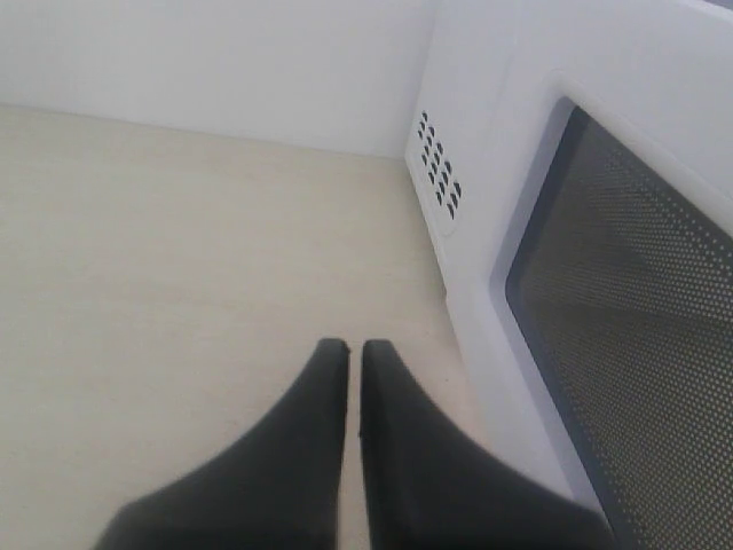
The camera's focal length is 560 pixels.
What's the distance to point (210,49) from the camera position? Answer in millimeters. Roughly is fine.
roughly 602mm
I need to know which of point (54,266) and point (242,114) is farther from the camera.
point (242,114)
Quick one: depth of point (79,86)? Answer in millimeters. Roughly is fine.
roughly 628mm
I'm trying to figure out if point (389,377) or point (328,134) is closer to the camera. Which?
point (389,377)
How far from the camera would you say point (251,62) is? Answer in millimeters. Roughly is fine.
roughly 609mm
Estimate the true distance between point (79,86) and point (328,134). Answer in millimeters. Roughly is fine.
roughly 277mm
